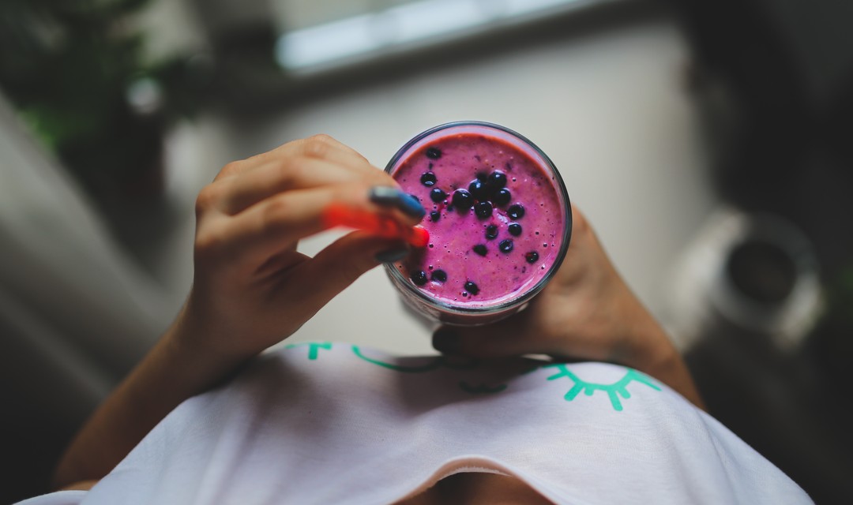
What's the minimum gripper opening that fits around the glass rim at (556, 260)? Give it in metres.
0.080 m

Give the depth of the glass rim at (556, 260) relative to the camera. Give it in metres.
0.318 m

